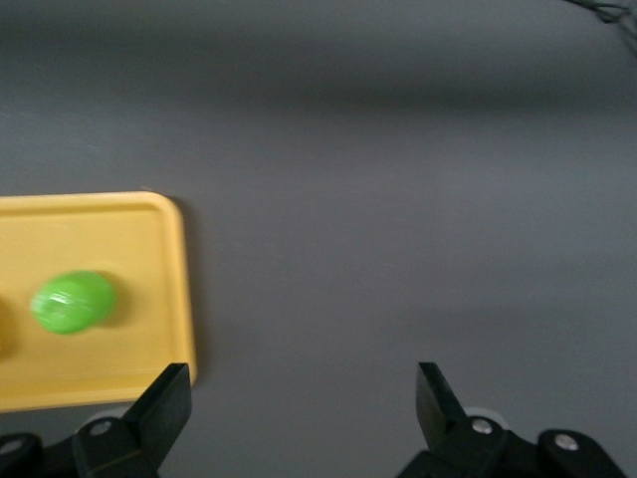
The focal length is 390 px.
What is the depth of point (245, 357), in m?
0.527
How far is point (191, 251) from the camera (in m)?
0.501
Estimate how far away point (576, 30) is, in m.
0.519
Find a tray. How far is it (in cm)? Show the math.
Position in the image: (124, 236)
Edges: (90, 194), (98, 401)
Apparent size = sqrt((98 - 90)**2 + (401 - 194)**2) = 207 px
True size ~ 26.6 cm
Distance = focal length * true size / apparent size = 390 * 26.6 / 207 = 50.1 cm
